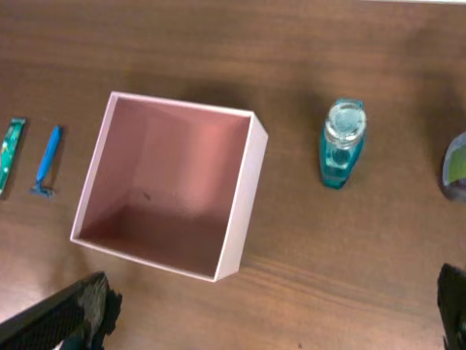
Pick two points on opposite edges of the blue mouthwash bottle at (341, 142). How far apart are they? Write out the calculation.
Real size ≈ 3.6 cm
Edge pixels: (320, 136), (360, 149)
Apparent size = √((360 − 320)² + (149 − 136)²) = 42 px
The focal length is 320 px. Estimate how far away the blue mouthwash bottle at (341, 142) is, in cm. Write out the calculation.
Distance from the camera = focal length × real size / apparent size = 320 × 3.6 / 42 = 27.4 cm
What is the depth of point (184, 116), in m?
0.432
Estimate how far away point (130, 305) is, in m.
0.444
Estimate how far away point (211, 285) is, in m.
0.427
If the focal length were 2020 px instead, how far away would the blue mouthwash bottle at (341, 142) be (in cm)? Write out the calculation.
Distance from the camera = focal length × real size / apparent size = 2020 × 3.6 / 42 = 173.1 cm
